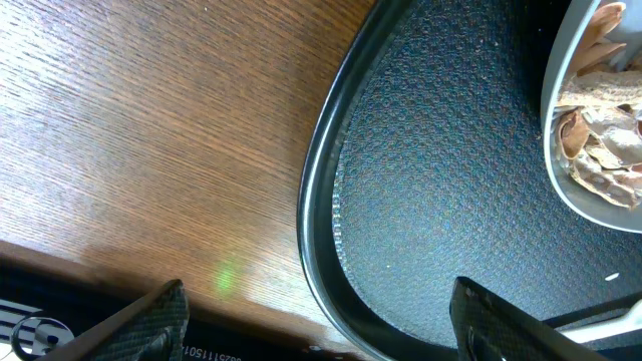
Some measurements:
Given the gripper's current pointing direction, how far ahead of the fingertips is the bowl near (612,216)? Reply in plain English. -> The bowl near (612,216) lies ahead of the gripper tips, along the gripper axis, by 5.9 centimeters.
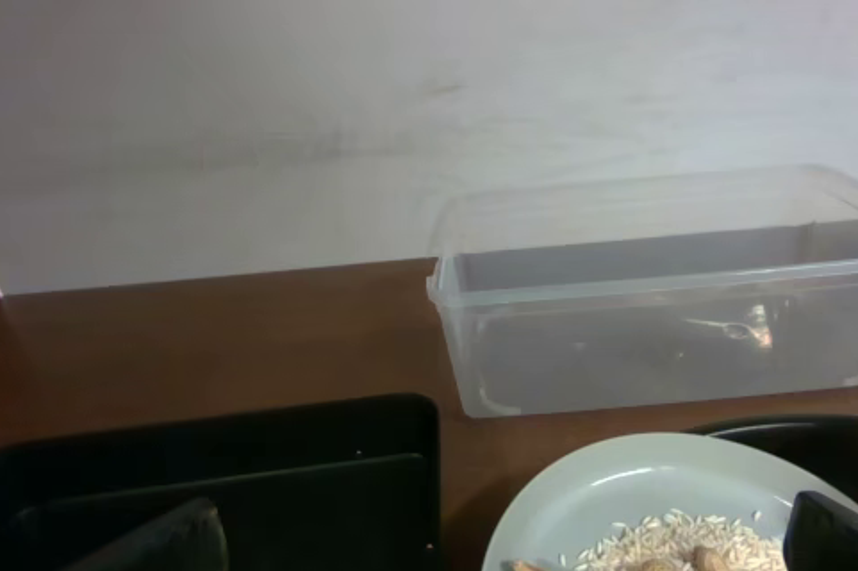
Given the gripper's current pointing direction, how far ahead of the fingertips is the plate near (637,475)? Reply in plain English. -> The plate near (637,475) lies ahead of the gripper tips, along the gripper axis, by 15.7 centimeters.
